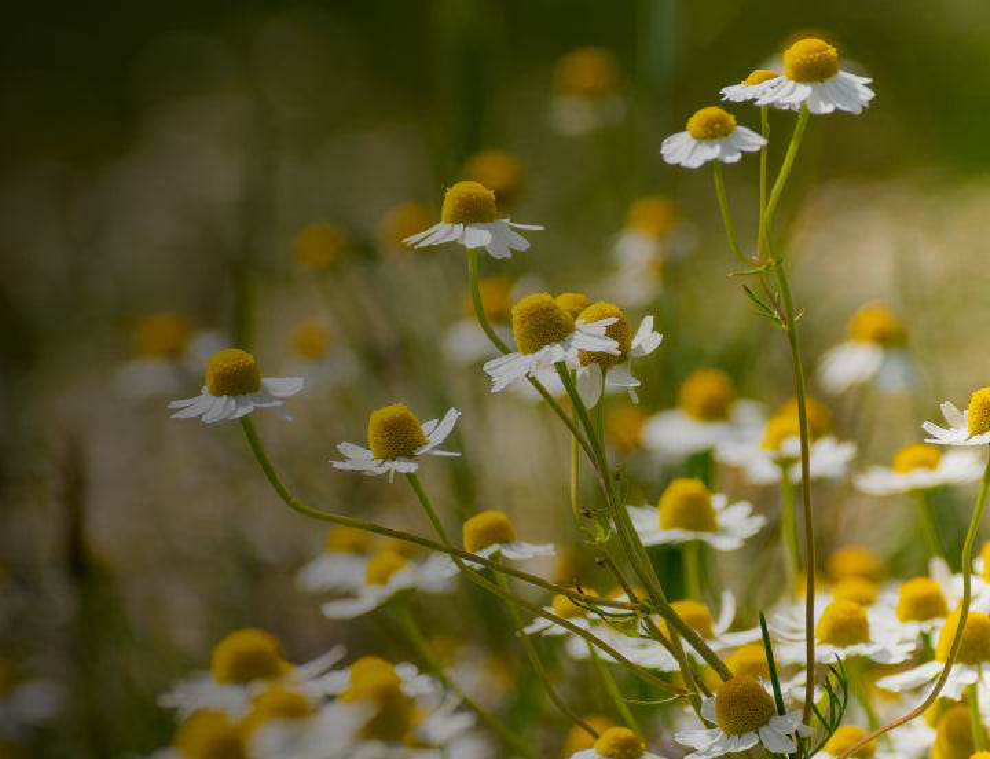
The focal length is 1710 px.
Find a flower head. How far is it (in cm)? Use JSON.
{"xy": [237, 389], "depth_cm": 20.9}
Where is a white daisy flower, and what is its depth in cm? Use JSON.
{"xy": [246, 675], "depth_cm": 21.9}
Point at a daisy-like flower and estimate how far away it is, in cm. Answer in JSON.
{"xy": [473, 223], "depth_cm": 20.9}
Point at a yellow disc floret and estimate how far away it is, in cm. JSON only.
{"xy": [248, 657], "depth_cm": 21.9}
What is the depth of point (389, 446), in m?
0.206
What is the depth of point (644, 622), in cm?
20.0
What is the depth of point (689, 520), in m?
0.244
